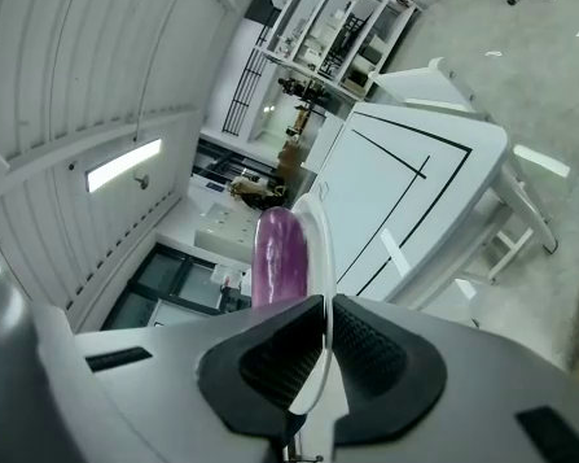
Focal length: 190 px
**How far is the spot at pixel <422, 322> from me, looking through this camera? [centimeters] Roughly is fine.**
About 7 cm from the camera.

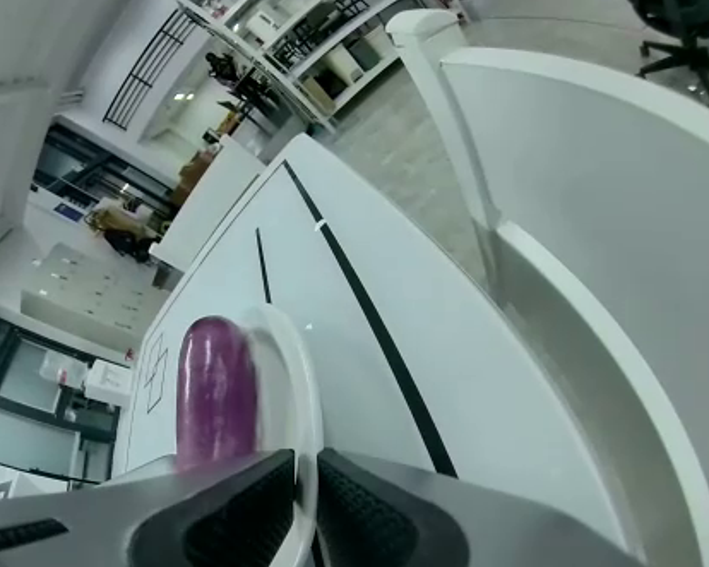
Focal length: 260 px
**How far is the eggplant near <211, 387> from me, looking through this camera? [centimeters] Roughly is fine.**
About 12 cm from the camera.

